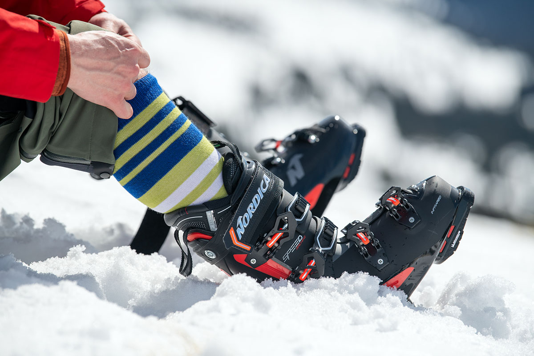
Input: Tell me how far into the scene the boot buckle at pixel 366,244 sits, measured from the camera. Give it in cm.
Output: Depth: 77.7 cm.
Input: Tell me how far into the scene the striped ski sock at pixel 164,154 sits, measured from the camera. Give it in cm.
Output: Depth: 67.2 cm.
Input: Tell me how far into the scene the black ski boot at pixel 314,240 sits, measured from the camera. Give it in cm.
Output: Depth: 76.4 cm.
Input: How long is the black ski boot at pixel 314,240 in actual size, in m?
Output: It measures roughly 0.387 m.
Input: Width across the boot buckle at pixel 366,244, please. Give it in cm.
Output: Approximately 2.8 cm.
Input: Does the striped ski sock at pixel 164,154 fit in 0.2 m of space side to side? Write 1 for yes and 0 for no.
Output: 1
